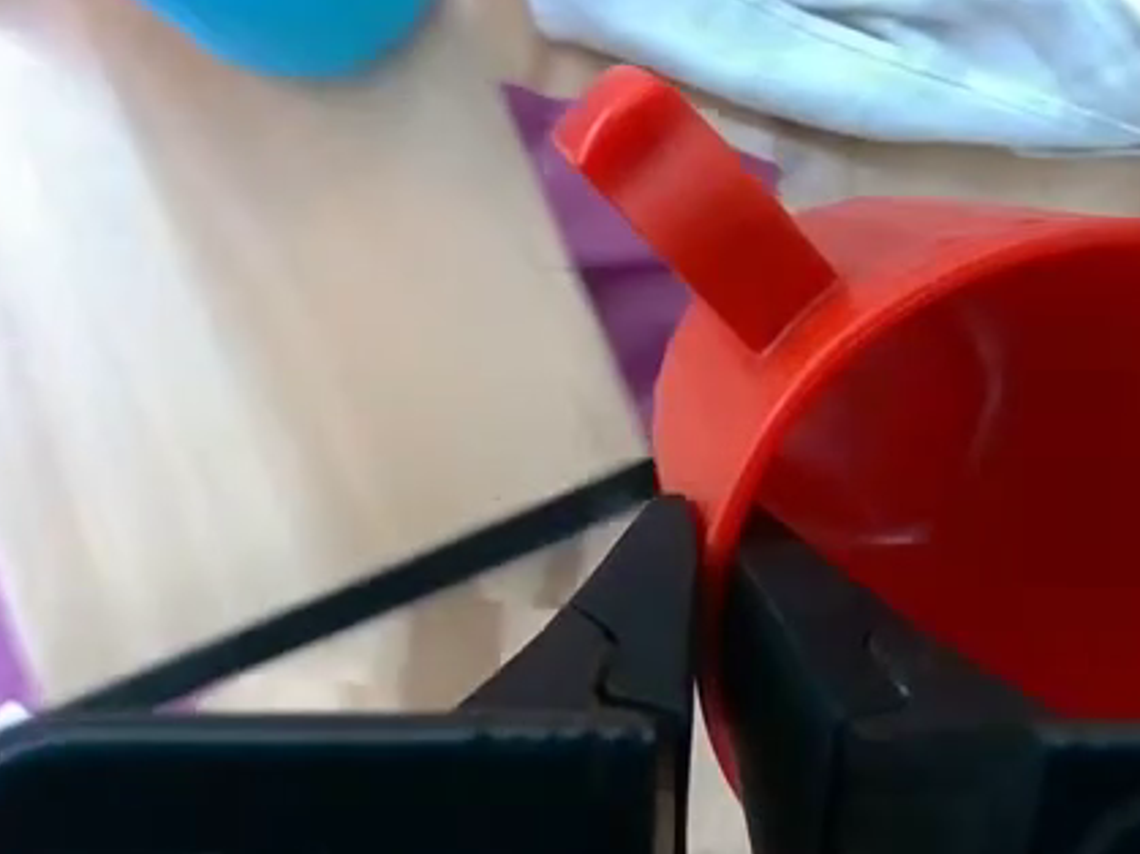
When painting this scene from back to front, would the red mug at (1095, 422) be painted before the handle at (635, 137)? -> Yes
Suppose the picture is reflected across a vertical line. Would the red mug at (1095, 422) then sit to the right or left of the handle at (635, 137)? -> Left
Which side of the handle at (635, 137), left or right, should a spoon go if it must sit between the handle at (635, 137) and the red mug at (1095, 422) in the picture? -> Right
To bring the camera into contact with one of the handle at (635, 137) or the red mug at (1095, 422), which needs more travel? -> The red mug
